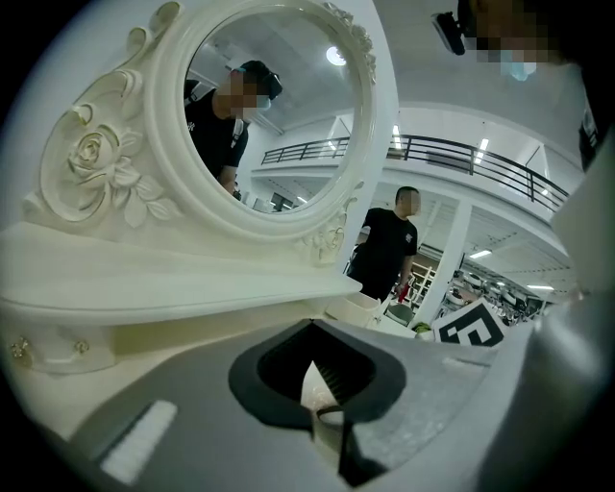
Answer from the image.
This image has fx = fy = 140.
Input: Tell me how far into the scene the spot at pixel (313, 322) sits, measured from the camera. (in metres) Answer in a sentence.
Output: The spot at pixel (313, 322) appears at a camera distance of 0.099 metres.
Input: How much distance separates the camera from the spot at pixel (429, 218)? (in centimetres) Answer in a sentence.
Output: Measured from the camera, the spot at pixel (429, 218) is 292.5 centimetres away.
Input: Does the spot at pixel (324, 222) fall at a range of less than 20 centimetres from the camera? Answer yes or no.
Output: No
